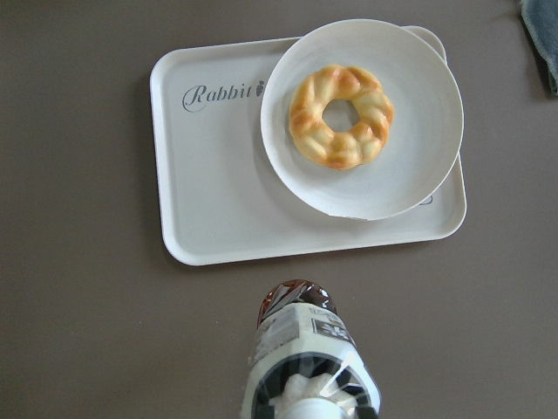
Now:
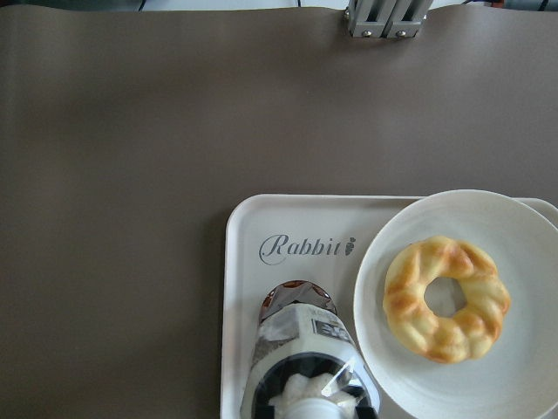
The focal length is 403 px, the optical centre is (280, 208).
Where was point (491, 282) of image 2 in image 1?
[375, 94]
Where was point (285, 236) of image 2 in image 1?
[203, 87]
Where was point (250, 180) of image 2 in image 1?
[168, 42]
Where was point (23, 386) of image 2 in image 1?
out of view
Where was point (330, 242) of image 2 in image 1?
[243, 86]
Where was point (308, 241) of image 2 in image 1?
[223, 88]
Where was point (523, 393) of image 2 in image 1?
[414, 188]
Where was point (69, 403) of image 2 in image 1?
[35, 246]
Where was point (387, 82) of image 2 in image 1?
out of view
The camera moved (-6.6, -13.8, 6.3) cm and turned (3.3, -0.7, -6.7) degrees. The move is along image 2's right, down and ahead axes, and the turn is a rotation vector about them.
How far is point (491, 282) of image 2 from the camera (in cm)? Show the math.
In image 1: (375, 94)
Lens distortion: small
Corrected for the turn = (375, 94) rotated by (-3.3, 0.7, 6.7) degrees = (390, 130)
Disparity in y = 130 - 282 = -152 px
Pixels from centre = 130 - 208 = -78 px
Depth = (focal length · move down - pixels from centre · move ahead) / disparity = (403 · (-13.8) - (-78) · 6.3) / (-152) = (-5561.4 - (-491.4)) / (-152) = -5070 / (-152) = 33.4 cm
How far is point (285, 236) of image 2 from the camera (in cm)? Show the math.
In image 1: (203, 87)
Lens distortion: small
Corrected for the turn = (203, 87) rotated by (-3.3, 0.7, 6.7) degrees = (222, 104)
Disparity in y = 104 - 236 = -132 px
Pixels from centre = 104 - 208 = -104 px
Depth = (focal length · move down - pixels from centre · move ahead) / disparity = (403 · (-13.8) - (-104) · 6.3) / (-132) = (-5561.4 - (-655.2)) / (-132) = -4906.2 / (-132) = 37.2 cm
